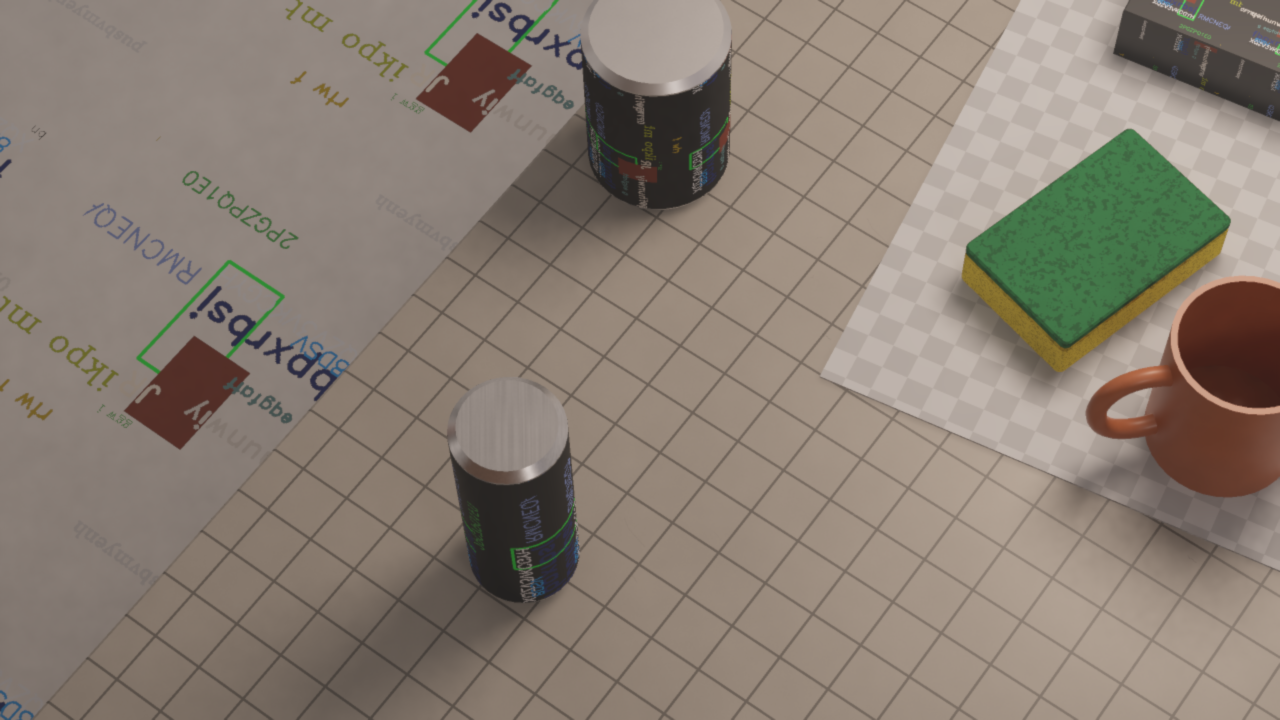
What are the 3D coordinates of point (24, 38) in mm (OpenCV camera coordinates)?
(-567, -296, 2400)

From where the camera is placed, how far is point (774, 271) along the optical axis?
1329mm

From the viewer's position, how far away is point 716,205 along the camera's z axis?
134.9cm

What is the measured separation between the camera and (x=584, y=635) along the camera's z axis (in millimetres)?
1232

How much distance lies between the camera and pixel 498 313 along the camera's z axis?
1.320 metres

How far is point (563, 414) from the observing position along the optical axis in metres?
1.141

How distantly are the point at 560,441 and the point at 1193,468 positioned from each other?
0.319 meters

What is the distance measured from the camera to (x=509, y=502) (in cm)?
114.2

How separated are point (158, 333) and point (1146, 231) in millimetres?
1156

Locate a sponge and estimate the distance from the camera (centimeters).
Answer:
[1094, 249], 129.4 centimeters

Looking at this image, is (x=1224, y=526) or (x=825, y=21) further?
(x=825, y=21)

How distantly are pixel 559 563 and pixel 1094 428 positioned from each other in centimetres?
26.2

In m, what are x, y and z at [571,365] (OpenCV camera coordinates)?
(-0.034, 0.003, 1.304)

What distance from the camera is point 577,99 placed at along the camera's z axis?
2.354m

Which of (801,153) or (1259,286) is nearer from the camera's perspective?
(1259,286)

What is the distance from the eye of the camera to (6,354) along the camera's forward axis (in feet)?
7.332

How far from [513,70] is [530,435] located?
4.181ft

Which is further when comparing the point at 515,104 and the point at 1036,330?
the point at 515,104
